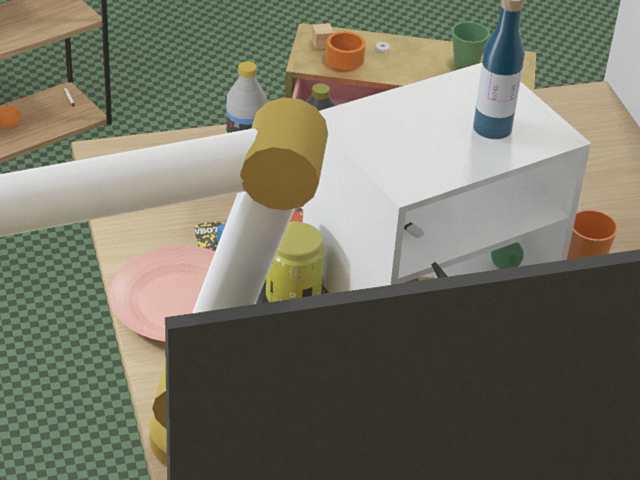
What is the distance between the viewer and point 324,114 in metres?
2.31

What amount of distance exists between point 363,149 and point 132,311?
447 millimetres

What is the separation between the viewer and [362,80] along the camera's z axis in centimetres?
356.4

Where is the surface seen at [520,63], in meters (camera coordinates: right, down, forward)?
(0.290, -0.256, 2.212)

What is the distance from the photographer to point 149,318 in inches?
93.23

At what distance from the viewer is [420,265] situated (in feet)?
7.46

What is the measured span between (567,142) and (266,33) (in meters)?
2.34

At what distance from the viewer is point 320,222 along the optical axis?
7.852ft

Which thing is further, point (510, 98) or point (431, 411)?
point (510, 98)

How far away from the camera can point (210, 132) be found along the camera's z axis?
275.6 cm

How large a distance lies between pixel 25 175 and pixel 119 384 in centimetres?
165.7

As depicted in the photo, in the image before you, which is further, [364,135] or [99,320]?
[99,320]

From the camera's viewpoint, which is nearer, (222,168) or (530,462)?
(222,168)

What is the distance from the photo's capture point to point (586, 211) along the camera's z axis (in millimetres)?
2461

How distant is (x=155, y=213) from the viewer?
257.3cm

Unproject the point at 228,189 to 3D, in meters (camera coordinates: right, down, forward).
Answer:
(-0.109, -0.060, 1.816)

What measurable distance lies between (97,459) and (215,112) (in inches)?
50.61
